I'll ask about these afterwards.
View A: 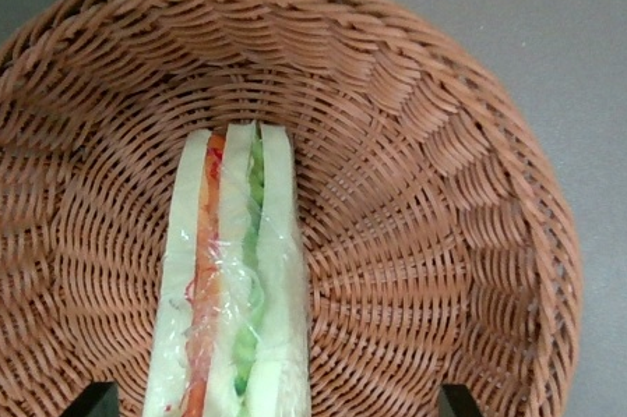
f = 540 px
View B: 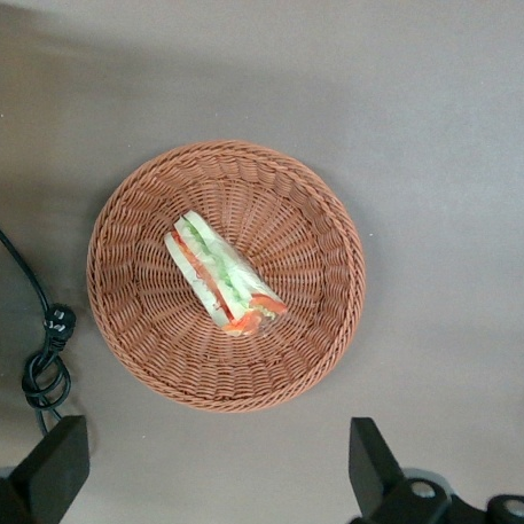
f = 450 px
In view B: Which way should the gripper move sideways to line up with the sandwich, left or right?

Left

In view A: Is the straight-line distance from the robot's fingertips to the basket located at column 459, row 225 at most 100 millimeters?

No

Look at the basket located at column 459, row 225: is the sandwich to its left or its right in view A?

Left

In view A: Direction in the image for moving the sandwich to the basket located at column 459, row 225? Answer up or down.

Up

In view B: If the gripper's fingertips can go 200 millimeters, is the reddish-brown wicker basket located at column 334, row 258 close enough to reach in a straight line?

No

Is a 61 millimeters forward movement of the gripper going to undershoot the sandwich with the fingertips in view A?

No

